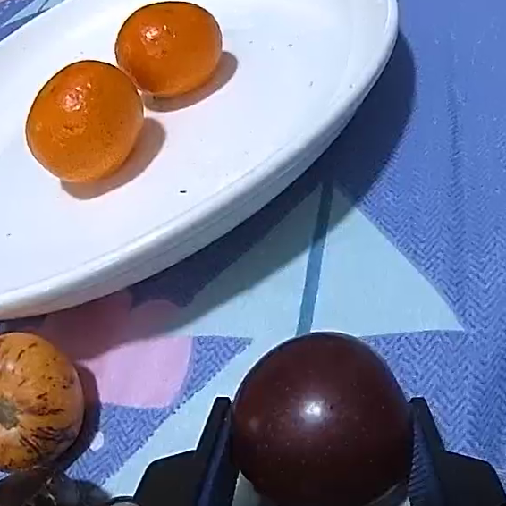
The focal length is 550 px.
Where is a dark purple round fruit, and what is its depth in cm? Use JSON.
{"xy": [321, 441], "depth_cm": 10.1}
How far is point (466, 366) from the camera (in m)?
0.136
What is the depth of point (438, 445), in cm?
9.8
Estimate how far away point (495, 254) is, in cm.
15.4
